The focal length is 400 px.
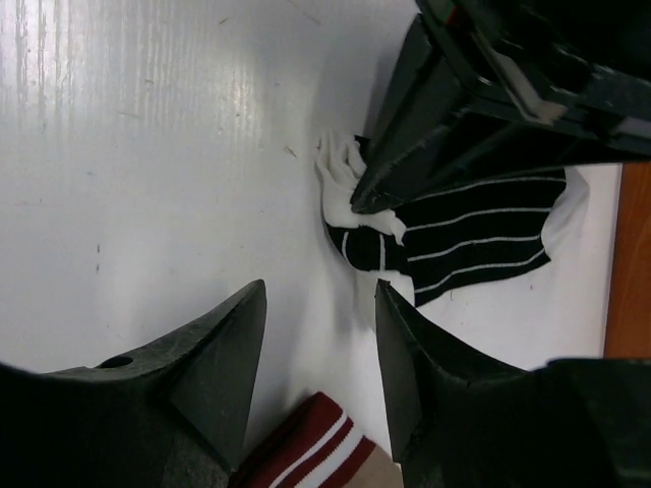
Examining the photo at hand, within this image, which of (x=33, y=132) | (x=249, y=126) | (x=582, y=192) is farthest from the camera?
(x=582, y=192)

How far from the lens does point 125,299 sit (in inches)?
6.43

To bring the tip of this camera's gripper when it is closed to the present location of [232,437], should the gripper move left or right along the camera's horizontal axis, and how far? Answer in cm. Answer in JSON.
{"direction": "left", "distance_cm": 2.1}

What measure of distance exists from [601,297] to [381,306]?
0.812 feet

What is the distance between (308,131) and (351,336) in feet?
0.347

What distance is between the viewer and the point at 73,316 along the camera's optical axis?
15.6cm

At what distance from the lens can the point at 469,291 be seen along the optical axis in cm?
24.1

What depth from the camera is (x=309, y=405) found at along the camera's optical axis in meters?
0.200

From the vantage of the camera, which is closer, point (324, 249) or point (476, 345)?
point (324, 249)

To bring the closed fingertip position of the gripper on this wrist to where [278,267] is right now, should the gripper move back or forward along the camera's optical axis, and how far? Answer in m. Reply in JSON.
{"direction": "forward", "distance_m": 0.039}

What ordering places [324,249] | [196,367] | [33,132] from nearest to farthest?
[196,367]
[33,132]
[324,249]

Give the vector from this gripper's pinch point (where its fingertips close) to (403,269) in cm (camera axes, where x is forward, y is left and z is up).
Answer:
(3.0, -3.7, 0.6)

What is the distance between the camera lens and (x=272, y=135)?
0.178 metres

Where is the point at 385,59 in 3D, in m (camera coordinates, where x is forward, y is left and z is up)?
(0.196, -0.025, 0.090)

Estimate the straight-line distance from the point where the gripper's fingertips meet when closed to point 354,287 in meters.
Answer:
0.060

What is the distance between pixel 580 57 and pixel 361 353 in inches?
6.45

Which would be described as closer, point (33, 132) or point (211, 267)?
point (33, 132)

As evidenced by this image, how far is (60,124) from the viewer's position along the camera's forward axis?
0.146 m

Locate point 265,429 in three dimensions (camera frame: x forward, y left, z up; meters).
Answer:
(0.198, 0.034, -0.093)

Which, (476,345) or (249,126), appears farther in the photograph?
(476,345)

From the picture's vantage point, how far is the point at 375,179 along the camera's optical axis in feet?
0.550

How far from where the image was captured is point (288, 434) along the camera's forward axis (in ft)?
0.638

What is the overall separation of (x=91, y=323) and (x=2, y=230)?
0.046 metres

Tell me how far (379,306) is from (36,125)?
0.456 ft

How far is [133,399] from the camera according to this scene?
54 mm

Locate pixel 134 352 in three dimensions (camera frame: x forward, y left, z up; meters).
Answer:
(0.085, 0.042, -0.024)

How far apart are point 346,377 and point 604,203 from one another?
0.222 m
